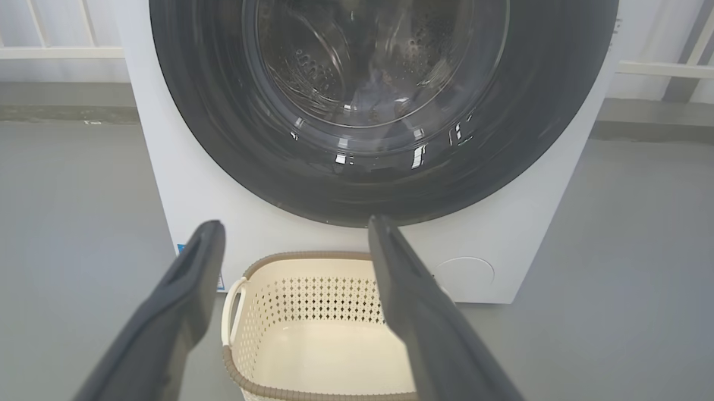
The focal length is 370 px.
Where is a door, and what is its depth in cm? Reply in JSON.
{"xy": [201, 88], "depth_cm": 42.6}
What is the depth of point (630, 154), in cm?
113.4
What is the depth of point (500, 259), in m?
0.561
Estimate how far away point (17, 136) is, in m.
1.154
